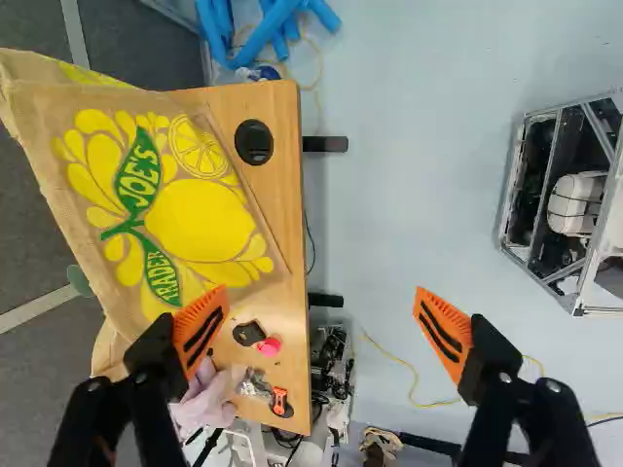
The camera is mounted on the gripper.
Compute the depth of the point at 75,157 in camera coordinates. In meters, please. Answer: 0.311m
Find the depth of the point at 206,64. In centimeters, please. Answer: 107.3cm
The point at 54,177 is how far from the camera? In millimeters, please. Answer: 292mm
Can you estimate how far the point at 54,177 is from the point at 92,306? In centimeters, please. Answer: 57.8cm
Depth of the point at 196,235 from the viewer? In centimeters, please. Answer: 44.7cm
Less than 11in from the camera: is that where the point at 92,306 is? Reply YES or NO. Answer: NO
